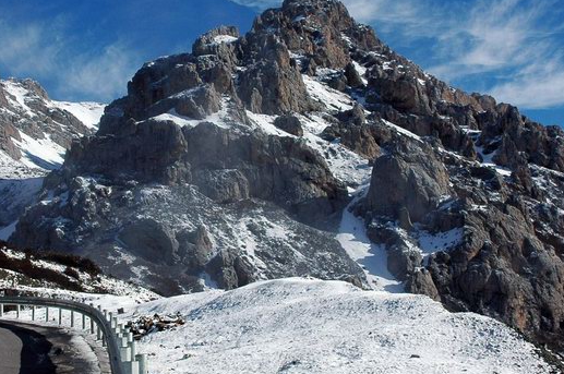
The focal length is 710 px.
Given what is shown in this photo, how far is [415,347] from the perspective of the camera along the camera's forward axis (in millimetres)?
15705

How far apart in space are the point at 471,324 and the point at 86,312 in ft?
35.5

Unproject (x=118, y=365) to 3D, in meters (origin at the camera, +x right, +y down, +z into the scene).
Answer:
(-2.16, 2.36, 9.28)

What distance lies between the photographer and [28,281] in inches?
1779

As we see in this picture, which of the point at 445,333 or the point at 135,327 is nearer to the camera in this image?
the point at 445,333

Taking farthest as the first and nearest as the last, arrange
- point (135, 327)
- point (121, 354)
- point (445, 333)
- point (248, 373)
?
point (135, 327) → point (445, 333) → point (248, 373) → point (121, 354)

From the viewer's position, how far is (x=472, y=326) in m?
17.1

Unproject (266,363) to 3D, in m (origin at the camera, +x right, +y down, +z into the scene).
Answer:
(-0.33, 3.52, 14.32)

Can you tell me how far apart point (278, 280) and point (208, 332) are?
638 centimetres

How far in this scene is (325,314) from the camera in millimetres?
19255

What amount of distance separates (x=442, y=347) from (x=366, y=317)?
2.92 metres

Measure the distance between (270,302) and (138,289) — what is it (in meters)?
37.1

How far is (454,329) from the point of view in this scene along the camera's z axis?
55.6 feet

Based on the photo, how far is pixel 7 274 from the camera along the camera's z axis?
149ft

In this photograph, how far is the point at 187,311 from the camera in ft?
76.2

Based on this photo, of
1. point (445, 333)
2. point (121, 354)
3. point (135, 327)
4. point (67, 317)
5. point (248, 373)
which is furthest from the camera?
point (67, 317)

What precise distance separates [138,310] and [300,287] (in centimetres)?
639

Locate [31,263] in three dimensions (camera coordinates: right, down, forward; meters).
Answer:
(-19.36, 5.92, 53.44)

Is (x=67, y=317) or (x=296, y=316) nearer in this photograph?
(x=296, y=316)

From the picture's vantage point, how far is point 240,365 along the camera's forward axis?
46.8ft

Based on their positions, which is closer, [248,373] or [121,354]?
[121,354]

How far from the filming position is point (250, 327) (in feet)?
62.2

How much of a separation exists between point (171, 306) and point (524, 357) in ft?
41.3
